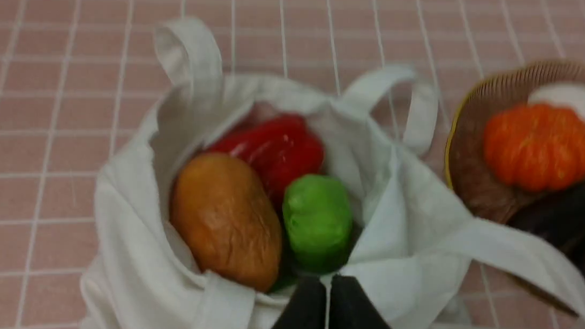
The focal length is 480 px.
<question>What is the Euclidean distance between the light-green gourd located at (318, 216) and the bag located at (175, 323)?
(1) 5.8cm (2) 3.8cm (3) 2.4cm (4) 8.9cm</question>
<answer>(4)</answer>
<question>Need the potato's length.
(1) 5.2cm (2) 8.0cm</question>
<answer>(2)</answer>
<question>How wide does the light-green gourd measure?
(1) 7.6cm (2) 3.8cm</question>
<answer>(2)</answer>
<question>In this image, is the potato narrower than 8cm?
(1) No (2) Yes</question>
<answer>(2)</answer>
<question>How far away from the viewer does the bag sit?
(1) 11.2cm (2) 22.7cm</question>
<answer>(2)</answer>
